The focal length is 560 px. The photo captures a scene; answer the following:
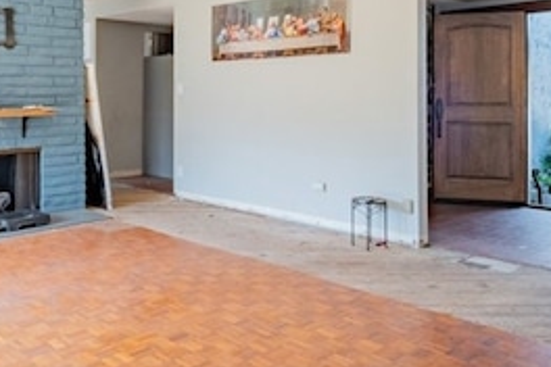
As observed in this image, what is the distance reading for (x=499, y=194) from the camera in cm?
673

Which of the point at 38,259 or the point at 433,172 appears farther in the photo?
the point at 433,172

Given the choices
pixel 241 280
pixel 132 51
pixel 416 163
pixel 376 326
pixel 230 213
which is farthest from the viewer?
pixel 132 51

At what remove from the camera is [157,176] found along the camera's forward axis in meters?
8.54

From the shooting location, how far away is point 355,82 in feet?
16.3

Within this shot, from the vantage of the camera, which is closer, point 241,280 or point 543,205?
point 241,280

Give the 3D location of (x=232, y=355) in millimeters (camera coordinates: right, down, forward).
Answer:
(-211, 783, 2792)

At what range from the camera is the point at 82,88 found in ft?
19.3

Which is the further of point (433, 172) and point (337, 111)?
point (433, 172)

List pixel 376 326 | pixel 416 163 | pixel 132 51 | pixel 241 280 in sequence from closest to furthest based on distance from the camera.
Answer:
pixel 376 326, pixel 241 280, pixel 416 163, pixel 132 51

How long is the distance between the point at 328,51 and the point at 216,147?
187cm

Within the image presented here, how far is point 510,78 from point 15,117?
17.6 ft

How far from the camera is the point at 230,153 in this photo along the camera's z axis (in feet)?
20.3

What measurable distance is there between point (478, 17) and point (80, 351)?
5707 millimetres

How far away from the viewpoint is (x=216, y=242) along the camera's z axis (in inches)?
189

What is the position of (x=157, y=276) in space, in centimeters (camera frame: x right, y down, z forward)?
(-81, 60, 393)

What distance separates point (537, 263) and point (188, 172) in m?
3.81

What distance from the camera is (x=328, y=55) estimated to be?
5.12 m

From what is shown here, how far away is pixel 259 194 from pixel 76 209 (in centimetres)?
193

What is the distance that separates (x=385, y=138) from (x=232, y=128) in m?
1.90

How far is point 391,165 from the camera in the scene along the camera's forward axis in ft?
15.9

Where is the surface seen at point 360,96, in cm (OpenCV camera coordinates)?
(73, -79, 496)

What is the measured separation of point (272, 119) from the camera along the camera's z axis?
571 cm
